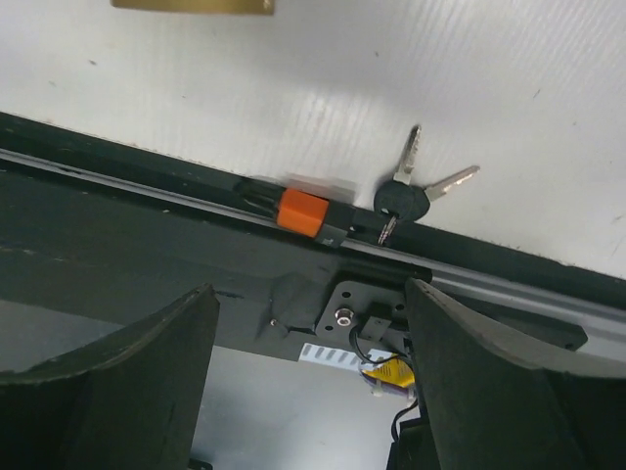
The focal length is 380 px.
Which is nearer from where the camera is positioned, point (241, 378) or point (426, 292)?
point (426, 292)

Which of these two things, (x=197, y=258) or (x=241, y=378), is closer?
(x=197, y=258)

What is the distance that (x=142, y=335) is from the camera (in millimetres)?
90

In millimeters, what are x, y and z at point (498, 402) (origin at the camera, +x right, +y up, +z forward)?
(35, -31, 73)

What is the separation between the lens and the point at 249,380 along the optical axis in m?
0.362

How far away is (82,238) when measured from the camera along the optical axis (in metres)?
0.252

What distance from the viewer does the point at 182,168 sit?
220mm

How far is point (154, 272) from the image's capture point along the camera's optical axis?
0.269 meters

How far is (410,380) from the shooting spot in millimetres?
333

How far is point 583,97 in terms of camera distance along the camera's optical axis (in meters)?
0.179

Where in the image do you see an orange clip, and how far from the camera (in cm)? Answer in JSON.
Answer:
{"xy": [302, 212], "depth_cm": 21.4}

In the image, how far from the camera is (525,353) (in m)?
0.073

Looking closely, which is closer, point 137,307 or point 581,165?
point 581,165

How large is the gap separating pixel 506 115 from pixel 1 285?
0.359m

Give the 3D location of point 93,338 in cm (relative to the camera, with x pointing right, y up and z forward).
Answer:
(-19.1, -8.5, 32.8)

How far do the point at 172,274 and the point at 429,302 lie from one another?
0.674ft

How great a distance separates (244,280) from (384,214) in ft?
0.364

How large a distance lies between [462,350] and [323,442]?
41.5 centimetres
